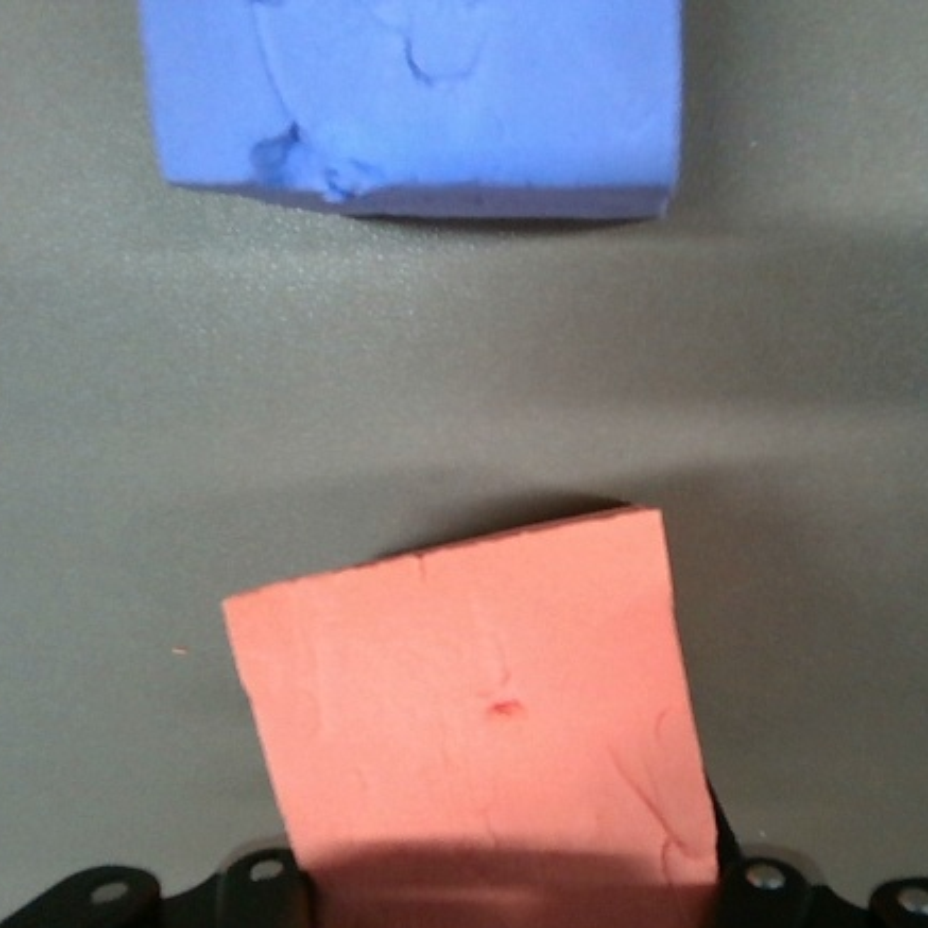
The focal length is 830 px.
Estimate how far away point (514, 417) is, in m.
0.16
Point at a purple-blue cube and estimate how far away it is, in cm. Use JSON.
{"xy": [410, 102], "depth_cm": 9.4}
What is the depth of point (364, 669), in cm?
11.0
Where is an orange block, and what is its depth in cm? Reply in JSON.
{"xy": [474, 701], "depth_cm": 11.1}
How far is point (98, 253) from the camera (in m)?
0.16
